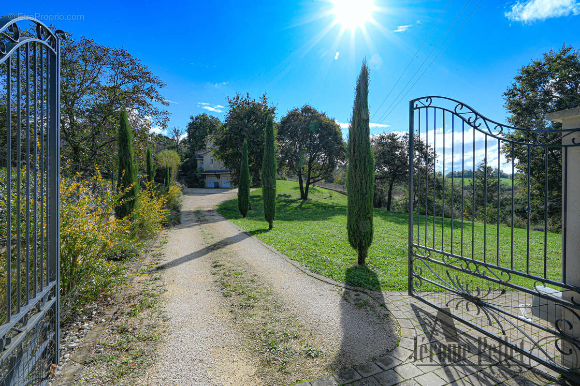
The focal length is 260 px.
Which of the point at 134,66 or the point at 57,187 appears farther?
the point at 134,66

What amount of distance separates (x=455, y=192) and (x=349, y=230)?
937 inches

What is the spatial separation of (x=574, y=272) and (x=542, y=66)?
1813 centimetres

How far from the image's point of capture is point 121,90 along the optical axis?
13836mm

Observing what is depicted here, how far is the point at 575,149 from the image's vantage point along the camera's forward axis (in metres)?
2.58

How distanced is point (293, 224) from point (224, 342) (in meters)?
9.94

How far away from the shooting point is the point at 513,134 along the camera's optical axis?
14.3 metres

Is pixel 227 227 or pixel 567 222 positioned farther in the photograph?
pixel 227 227

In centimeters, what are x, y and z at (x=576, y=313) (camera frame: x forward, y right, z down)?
(259, 286, 120)

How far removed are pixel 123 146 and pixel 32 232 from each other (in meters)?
5.92

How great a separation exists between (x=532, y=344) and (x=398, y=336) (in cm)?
149

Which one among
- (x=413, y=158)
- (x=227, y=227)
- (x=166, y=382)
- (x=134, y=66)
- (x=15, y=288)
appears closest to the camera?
(x=166, y=382)

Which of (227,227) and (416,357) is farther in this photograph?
(227,227)

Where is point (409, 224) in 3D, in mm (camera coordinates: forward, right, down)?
(4504, 2070, 539)

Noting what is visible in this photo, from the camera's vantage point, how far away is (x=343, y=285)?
4957 millimetres

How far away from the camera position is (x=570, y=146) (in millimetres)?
2531

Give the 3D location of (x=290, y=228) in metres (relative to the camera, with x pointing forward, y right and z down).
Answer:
(11.70, 0.03, 1.60)

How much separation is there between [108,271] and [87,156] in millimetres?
11527

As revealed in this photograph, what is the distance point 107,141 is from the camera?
13.8 meters

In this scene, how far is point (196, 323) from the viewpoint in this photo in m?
3.59

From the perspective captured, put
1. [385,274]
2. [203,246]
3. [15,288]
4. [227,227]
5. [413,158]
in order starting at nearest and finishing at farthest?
[15,288], [413,158], [385,274], [203,246], [227,227]

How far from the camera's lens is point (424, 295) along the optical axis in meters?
4.49

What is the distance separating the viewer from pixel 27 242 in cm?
188
